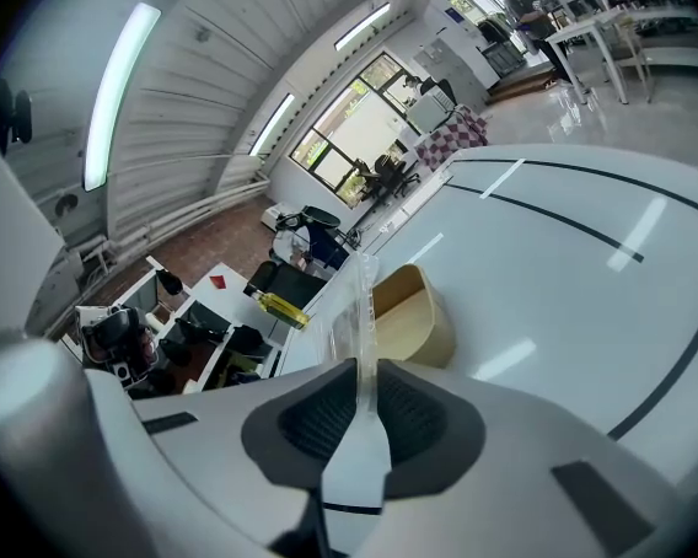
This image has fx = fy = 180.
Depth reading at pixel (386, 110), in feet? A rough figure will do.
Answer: roughly 11 ft
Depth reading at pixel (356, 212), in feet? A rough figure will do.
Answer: roughly 15 ft
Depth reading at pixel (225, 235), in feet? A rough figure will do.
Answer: roughly 10 ft
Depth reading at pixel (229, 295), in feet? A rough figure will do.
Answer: roughly 6 ft
